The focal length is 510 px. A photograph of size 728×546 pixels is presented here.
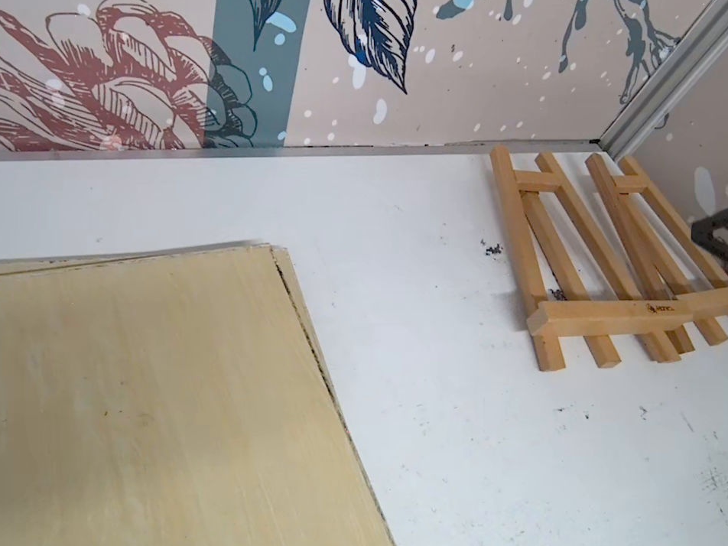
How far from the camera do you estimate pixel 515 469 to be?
1.341ft

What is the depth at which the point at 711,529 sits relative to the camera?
0.447 m

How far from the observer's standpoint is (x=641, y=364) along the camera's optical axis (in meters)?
0.544

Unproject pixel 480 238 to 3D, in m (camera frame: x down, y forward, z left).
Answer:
(-0.033, 0.567, -0.126)

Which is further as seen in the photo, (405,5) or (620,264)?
(620,264)

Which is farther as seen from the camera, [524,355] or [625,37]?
[625,37]

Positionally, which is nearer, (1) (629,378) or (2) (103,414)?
(2) (103,414)

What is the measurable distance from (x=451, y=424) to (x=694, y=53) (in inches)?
25.33

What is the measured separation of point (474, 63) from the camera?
24.37 inches

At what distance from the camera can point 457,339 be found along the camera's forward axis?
0.469 metres

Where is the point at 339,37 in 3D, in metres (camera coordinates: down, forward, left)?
(-0.211, 0.514, 0.025)

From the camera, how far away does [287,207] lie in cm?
48.9

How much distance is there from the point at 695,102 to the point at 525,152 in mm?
257

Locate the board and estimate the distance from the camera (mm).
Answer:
(20,498), 258 mm

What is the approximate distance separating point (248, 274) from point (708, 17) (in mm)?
705

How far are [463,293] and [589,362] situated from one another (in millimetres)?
144

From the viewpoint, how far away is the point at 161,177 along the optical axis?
45.1 centimetres

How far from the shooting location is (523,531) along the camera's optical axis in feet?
1.242
